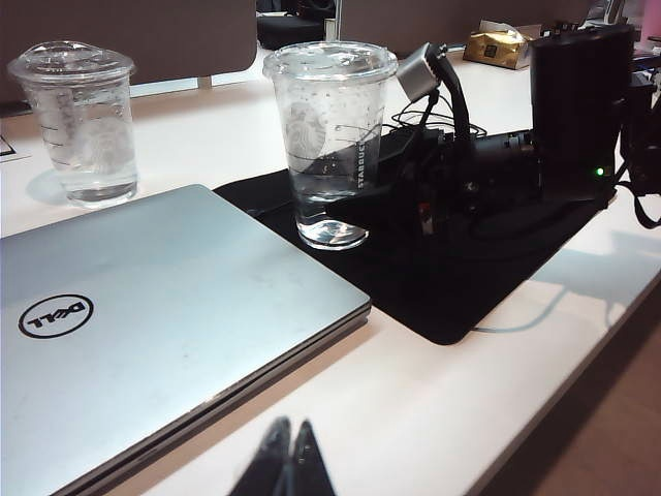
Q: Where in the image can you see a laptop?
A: column 135, row 331
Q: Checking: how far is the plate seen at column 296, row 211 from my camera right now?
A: Not in frame
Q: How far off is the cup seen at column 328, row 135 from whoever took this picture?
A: About 13.2 inches
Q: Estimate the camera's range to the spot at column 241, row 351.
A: About 10.7 inches
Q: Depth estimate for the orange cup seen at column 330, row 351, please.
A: Orange cup not found
